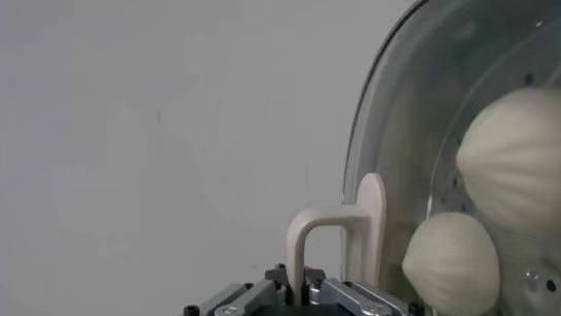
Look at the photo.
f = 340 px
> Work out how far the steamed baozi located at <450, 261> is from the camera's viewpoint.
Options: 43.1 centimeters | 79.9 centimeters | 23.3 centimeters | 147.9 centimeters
23.3 centimeters
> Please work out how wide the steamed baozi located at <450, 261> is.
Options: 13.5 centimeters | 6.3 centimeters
6.3 centimeters
